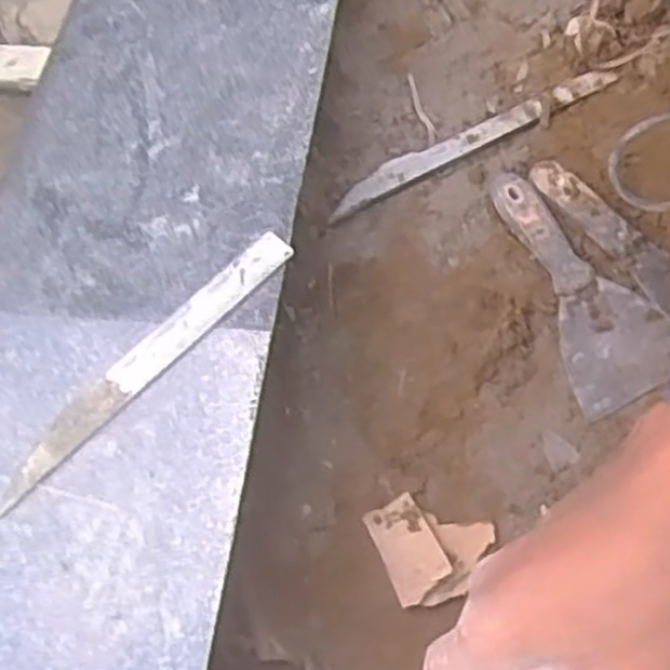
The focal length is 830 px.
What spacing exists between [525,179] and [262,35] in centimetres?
23.2

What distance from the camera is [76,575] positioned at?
473 mm

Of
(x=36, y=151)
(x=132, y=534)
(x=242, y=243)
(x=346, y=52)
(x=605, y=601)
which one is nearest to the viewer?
(x=605, y=601)

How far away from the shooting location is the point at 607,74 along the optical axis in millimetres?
695

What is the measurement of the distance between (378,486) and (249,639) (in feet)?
0.423

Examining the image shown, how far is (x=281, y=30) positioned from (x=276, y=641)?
0.434 meters

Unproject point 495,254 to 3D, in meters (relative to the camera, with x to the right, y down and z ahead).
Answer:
(0.124, -0.062, 0.632)

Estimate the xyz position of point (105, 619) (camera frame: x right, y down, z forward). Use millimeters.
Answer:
(-119, 149, 460)

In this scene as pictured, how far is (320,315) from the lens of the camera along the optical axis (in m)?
0.631

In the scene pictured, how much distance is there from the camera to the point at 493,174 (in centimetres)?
66.4

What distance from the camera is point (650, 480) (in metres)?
0.276

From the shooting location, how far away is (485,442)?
59.6cm

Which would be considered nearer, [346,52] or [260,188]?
[260,188]

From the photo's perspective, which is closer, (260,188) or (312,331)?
(260,188)

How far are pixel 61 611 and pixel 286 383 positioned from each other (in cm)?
21.7

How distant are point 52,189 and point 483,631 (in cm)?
43.7

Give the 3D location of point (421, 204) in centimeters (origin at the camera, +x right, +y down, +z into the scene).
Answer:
(6.9, -10.3, 64.6)

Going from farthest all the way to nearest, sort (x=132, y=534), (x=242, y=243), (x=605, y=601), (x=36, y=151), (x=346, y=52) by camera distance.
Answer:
(x=346, y=52)
(x=36, y=151)
(x=242, y=243)
(x=132, y=534)
(x=605, y=601)

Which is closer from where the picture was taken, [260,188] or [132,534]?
[132,534]

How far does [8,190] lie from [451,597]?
412 mm

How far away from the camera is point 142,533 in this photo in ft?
1.565

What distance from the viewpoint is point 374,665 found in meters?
0.556

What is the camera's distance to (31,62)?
208.8 centimetres
